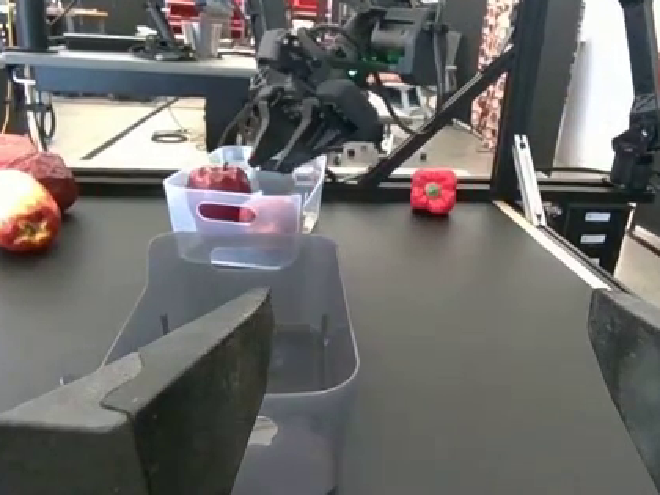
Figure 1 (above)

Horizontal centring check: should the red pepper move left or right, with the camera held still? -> left
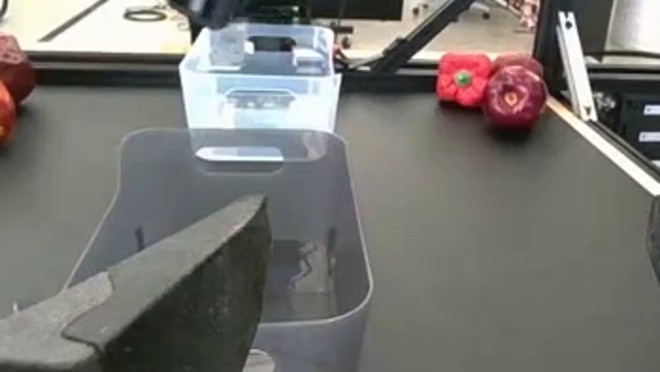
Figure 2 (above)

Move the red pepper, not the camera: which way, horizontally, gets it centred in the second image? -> left
